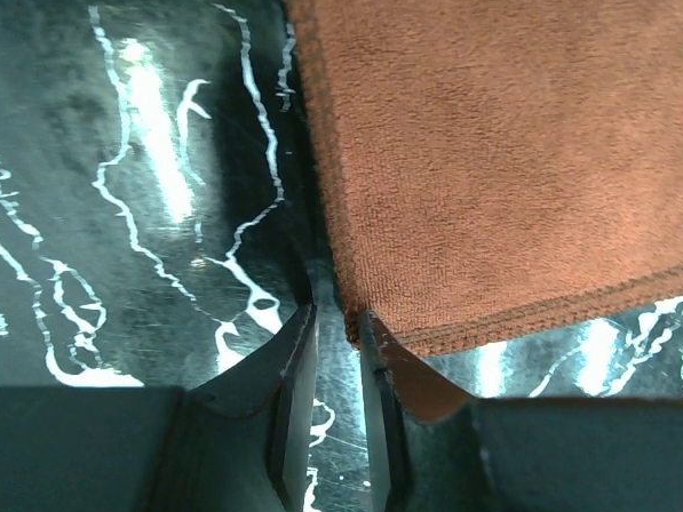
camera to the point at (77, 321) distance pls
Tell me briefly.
The camera is 139 mm from the point at (77, 321).

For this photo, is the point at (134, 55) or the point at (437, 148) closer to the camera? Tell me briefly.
The point at (134, 55) is closest.

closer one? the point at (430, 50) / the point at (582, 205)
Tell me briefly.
The point at (430, 50) is nearer the lens.

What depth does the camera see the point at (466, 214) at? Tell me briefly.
The depth is 145 mm.

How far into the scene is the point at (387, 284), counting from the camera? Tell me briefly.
152 mm or so.

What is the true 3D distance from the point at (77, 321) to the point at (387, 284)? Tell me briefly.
approx 100 mm

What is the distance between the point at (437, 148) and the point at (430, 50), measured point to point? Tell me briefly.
That's roughly 27 mm.

